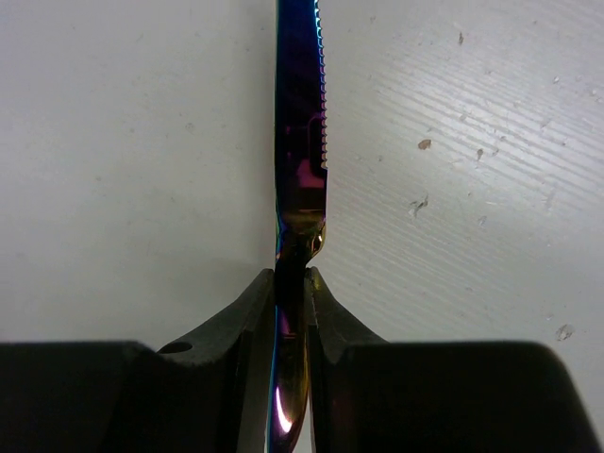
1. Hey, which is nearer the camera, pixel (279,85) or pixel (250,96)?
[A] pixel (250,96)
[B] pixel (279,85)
[B] pixel (279,85)
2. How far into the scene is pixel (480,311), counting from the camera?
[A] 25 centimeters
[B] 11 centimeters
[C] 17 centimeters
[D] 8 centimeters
[C] 17 centimeters
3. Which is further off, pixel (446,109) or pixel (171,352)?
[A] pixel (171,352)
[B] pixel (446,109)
[B] pixel (446,109)
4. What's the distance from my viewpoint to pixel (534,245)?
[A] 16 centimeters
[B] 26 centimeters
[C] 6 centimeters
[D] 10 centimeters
[A] 16 centimeters
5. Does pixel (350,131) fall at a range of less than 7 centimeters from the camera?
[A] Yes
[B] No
[B] No
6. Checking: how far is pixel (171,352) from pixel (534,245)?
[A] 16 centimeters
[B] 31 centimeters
[A] 16 centimeters
